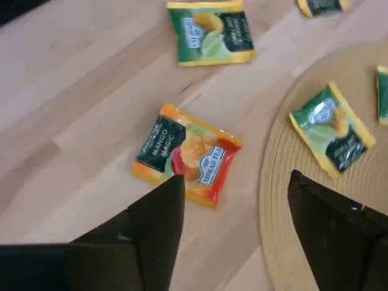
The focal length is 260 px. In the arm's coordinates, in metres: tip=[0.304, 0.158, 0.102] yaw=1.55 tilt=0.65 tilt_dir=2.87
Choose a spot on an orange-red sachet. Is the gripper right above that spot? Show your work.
Orange-red sachet: at (186, 155)
Spot straight below the gripper: (204, 201)
Offset right in the image ~ -0.016 m
Offset up in the image ~ 0.037 m
Image right, in the arm's axes = (cos(yaw), sin(yaw)) = (cos(1.55), sin(1.55)) = (0.021, 1.000)
Image up, in the arm's axes = (-sin(yaw), cos(yaw)) = (-1.000, 0.021)
Move = offset right * image right + offset up * image up = -0.016 * (0.021, 1.000) + 0.037 * (-1.000, 0.021) = (-0.037, -0.015) m
New position = tip + move = (0.304, 0.158) + (-0.037, -0.015) = (0.267, 0.143) m
Distance to move = sqrt((-0.037)**2 + (-0.015)**2) = 0.040 m
Lined up (within 0.02 m)? 0.040 >= 0.02, so no
